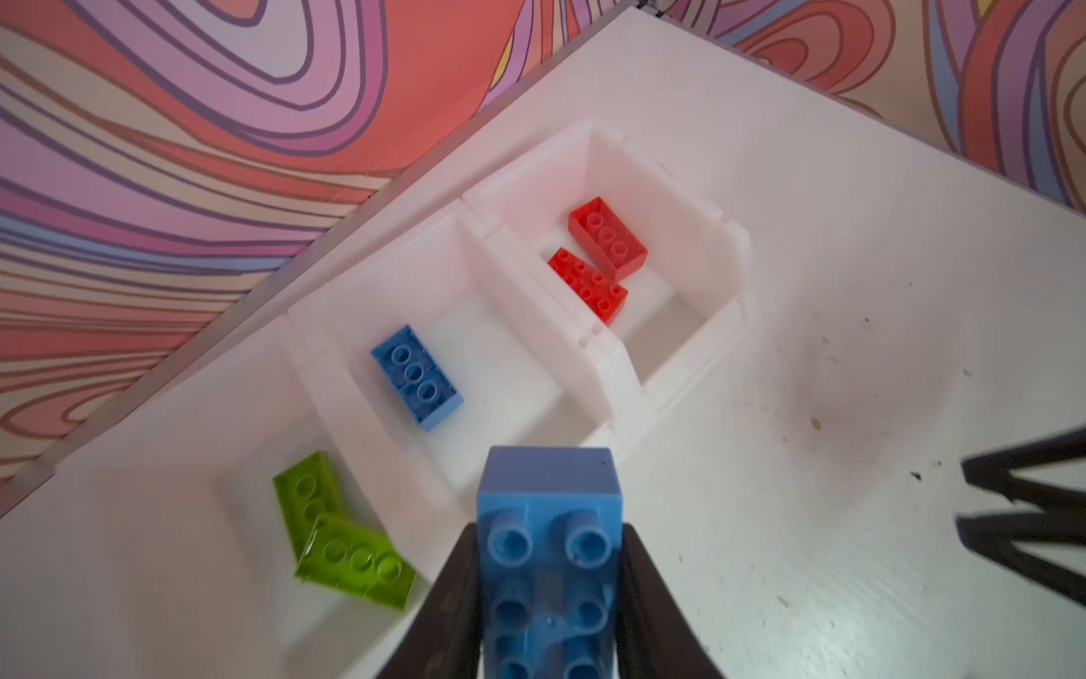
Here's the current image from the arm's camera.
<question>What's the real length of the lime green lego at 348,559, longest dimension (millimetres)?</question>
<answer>64 mm</answer>
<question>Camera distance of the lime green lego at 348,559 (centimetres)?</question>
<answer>21.8 cm</answer>
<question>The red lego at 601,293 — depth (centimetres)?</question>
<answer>28.8 cm</answer>
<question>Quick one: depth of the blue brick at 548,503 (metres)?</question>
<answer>0.076 m</answer>
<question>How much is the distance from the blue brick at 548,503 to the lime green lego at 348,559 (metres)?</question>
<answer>0.204 m</answer>
